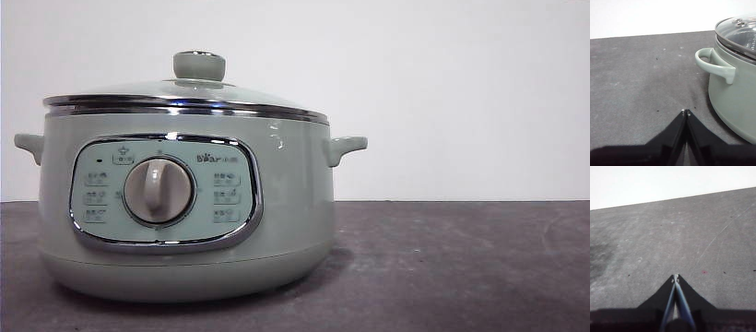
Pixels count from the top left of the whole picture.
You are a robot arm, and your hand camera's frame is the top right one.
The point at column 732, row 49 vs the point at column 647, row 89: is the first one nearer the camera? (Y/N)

Y.

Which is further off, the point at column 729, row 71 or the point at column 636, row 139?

point at column 636, row 139

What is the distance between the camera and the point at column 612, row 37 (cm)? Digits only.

72.9

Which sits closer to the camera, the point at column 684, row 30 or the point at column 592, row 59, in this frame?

point at column 592, row 59

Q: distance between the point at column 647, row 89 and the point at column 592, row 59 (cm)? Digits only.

27.7

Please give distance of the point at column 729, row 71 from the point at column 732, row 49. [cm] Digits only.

2.8

